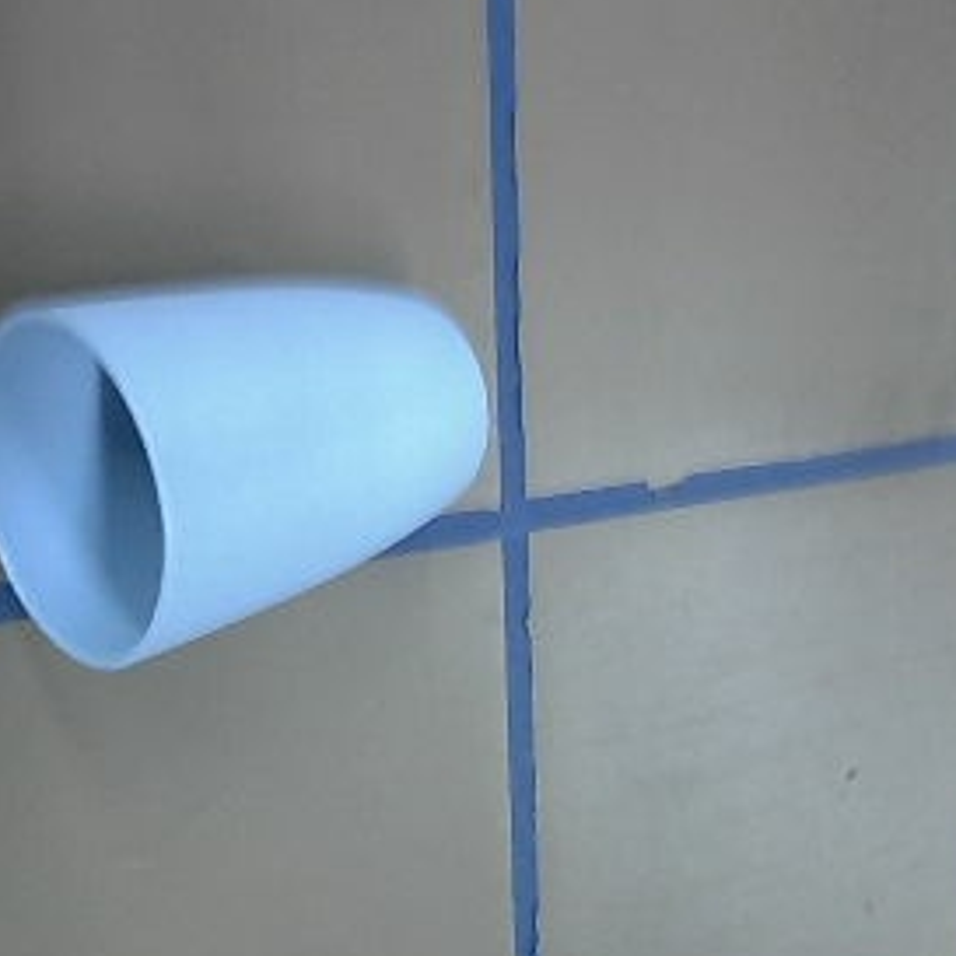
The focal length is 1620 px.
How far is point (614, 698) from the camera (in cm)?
50.8
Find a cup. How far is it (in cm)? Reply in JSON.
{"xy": [197, 449], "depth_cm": 34.0}
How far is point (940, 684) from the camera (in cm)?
59.8
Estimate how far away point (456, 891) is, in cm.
47.8
